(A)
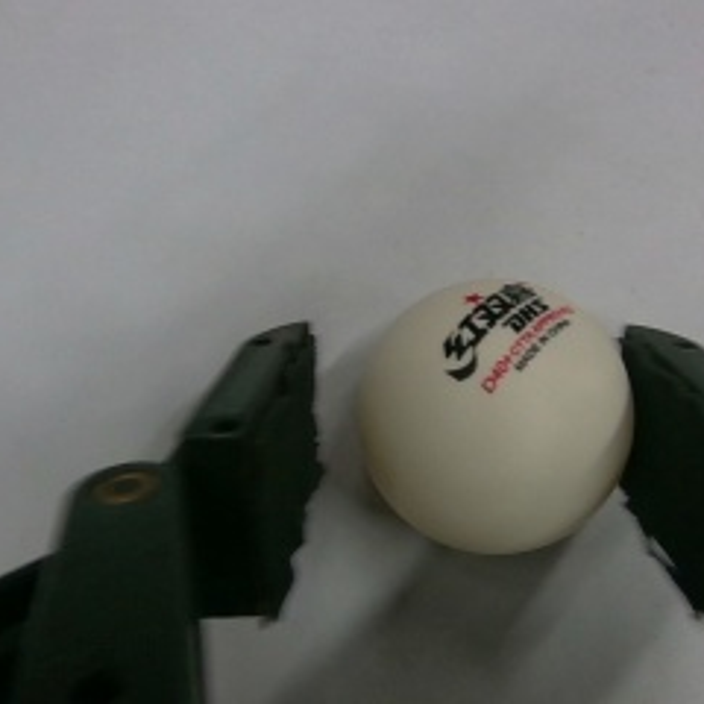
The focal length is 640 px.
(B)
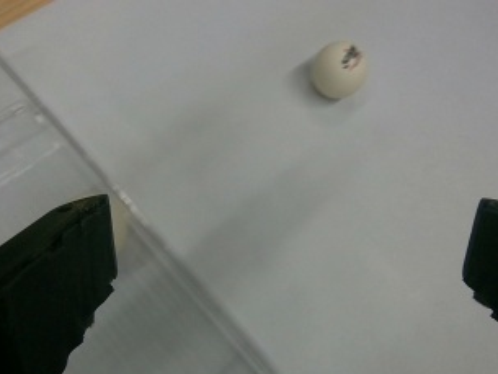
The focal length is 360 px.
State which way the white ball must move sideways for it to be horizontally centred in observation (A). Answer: left
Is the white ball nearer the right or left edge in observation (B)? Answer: right
